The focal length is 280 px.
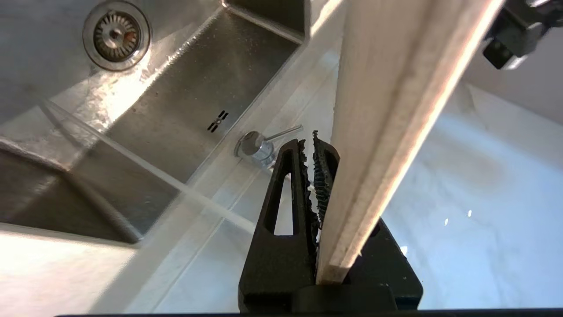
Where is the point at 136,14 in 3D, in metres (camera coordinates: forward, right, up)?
(0.460, -0.240, 0.239)

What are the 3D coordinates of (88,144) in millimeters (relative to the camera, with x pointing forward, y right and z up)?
(502, -346, 29)

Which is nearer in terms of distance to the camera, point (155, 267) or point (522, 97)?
point (155, 267)

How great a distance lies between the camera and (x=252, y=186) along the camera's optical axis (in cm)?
58.9

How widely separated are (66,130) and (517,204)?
84.2cm

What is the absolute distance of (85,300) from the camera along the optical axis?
401 mm

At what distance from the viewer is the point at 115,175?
496 mm

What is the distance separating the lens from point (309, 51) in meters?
0.606

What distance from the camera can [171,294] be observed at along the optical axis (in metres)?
0.523

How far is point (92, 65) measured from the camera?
1.445 ft

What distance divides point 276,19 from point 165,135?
32.3cm

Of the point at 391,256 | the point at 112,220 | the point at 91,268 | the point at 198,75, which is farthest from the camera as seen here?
the point at 198,75

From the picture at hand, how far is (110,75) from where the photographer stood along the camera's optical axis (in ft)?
1.560

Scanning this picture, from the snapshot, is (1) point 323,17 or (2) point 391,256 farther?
(1) point 323,17

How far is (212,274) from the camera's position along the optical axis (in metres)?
0.533

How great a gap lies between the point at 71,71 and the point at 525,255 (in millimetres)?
837

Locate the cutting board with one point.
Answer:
(396, 101)

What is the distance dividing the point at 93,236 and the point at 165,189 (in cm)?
13.2
